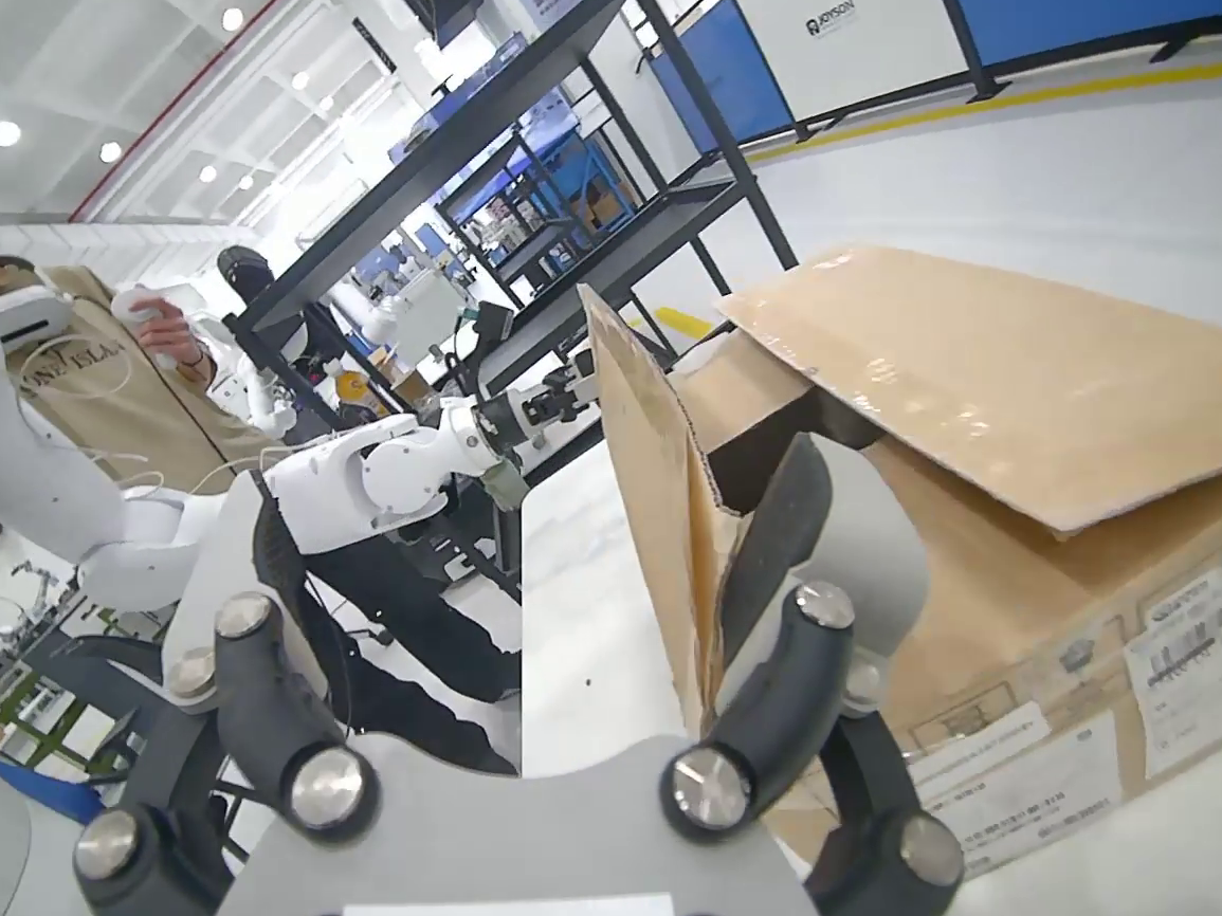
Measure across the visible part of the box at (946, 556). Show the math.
Physical size: about 32.3 cm
Edge pixels: (900, 252), (993, 868)
Size in the image = sqrt((993 - 900)^2 + (868 - 252)^2) = 623 px
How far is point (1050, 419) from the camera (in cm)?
17.0
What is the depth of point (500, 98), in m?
0.717
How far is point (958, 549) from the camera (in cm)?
17.9
